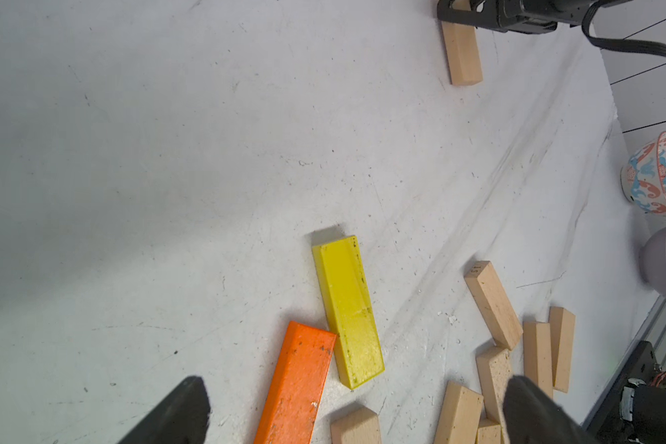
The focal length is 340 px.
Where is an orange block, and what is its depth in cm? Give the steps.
Pixel: (283, 438)
Edge pixels: (263, 409), (314, 423)
Apparent size = sqrt((314 - 263)^2 + (423 - 409)^2) = 53 px
True size: about 3.1 cm
Depth = focal length * true size / apparent size = 340 * 3.1 / 53 = 19.9 cm
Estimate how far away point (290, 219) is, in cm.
22.3
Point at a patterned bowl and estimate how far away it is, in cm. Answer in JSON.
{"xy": [654, 177], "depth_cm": 45.3}
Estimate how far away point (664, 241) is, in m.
0.472
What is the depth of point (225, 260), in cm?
19.8
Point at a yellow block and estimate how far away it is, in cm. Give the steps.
Pixel: (360, 363)
Edge pixels: (326, 318), (371, 308)
Apparent size = sqrt((371 - 326)^2 + (318 - 308)^2) = 46 px
True size: about 3.1 cm
Depth = focal length * true size / apparent size = 340 * 3.1 / 46 = 22.9 cm
